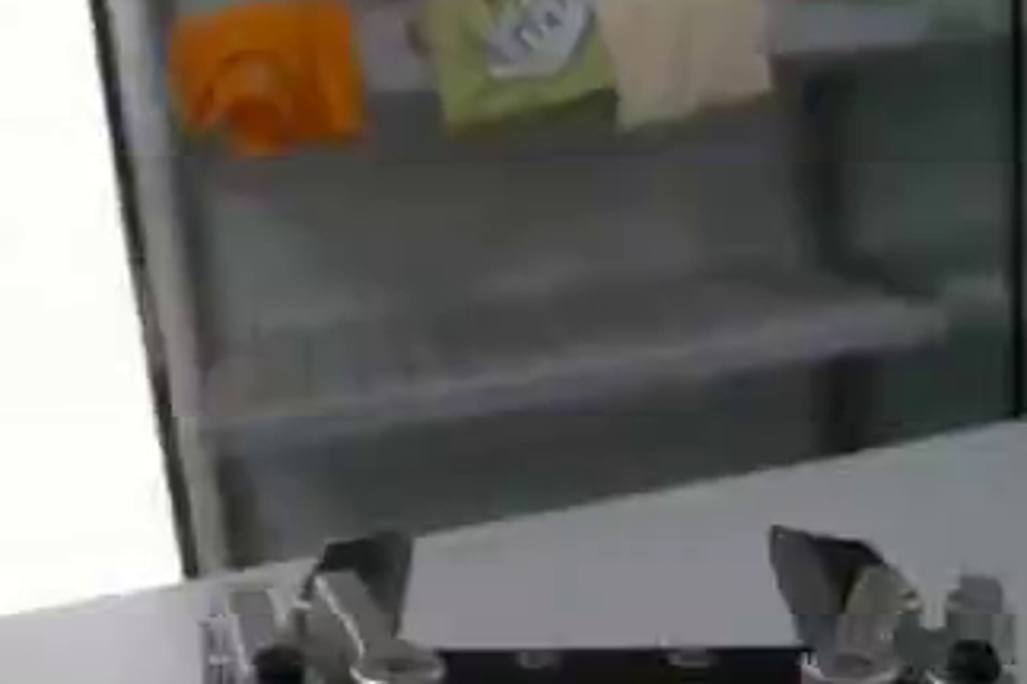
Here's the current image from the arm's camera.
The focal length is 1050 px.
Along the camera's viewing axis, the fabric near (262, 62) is 1049 mm out.
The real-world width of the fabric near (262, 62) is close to 181 mm.
